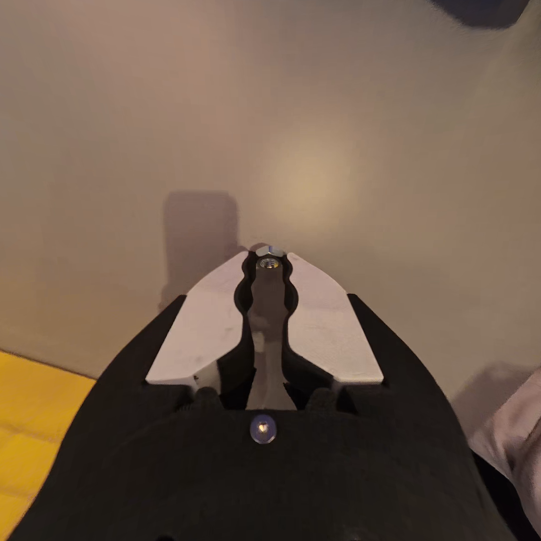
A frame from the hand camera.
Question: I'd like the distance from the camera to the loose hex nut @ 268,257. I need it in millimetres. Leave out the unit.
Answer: 141

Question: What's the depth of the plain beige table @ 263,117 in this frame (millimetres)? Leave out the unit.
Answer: 139

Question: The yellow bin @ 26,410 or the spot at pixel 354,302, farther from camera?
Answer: yellow bin @ 26,410

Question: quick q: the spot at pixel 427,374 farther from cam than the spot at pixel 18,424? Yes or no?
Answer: no

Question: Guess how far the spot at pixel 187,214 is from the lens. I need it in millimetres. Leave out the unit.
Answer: 152

